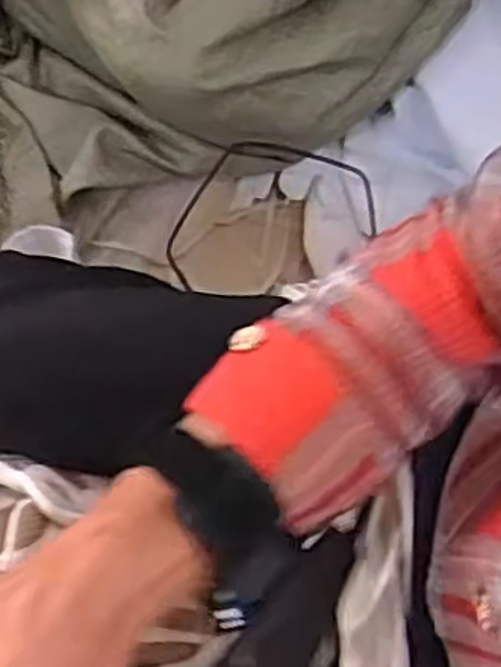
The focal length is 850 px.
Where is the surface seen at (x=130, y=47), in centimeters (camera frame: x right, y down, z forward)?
(-10.9, -26.5, 75.5)

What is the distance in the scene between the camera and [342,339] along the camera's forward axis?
0.343 m

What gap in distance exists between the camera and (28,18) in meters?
0.907

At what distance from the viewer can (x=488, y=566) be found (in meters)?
0.322

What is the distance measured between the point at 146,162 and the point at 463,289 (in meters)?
0.614

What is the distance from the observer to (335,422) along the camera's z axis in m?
0.336

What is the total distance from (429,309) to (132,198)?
630 mm

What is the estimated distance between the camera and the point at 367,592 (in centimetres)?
45.6

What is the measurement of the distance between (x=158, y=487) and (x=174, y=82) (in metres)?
0.534

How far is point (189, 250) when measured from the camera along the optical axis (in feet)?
3.059

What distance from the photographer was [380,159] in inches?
38.26

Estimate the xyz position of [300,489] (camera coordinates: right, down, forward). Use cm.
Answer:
(1.7, 5.5, 33.5)

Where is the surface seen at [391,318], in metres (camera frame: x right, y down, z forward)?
(0.053, -0.008, 0.345)

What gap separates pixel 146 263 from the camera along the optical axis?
36.22 inches

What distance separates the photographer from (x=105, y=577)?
29.3 centimetres
